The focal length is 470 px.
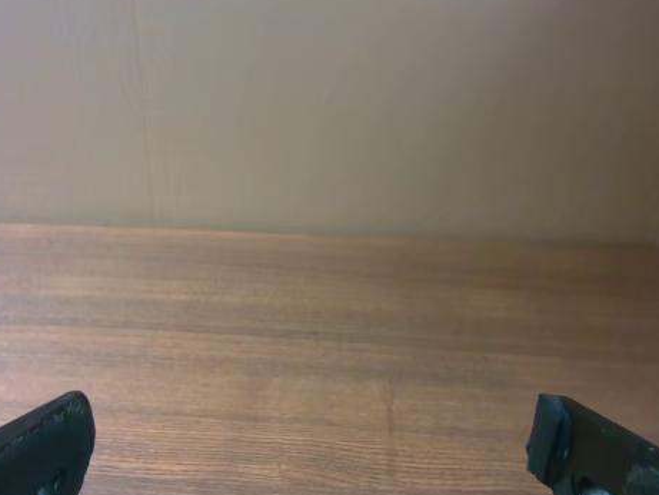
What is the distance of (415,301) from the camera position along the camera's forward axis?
48.8cm

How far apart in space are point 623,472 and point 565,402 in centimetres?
1.9

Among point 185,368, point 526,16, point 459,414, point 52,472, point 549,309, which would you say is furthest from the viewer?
point 526,16

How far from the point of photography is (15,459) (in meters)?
0.070

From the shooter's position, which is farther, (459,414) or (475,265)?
(475,265)

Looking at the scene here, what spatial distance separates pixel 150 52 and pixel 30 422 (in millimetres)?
564

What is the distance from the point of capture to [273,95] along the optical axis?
0.568 m

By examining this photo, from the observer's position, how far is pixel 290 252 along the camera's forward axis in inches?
22.69

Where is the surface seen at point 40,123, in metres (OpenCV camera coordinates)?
(-0.369, -0.158, 0.580)

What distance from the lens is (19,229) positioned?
1.978 feet

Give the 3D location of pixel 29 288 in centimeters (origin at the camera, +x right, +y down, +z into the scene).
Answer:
(-31.4, 4.3, 47.4)

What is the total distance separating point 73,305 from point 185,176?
8.95 inches

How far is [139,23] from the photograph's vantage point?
0.533 m

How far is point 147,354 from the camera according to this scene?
15.42 inches

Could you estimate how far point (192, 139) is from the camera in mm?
590

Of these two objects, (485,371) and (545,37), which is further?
(545,37)

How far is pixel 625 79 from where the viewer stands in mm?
560

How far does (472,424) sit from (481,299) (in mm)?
181

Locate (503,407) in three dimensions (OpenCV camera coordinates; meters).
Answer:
(0.133, 0.122, 0.355)

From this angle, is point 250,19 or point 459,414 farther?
point 250,19

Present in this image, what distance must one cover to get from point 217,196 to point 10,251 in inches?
10.12

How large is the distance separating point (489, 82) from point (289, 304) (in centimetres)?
36.0

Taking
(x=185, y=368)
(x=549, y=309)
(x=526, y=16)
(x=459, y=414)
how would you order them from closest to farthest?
(x=459, y=414) < (x=185, y=368) < (x=549, y=309) < (x=526, y=16)
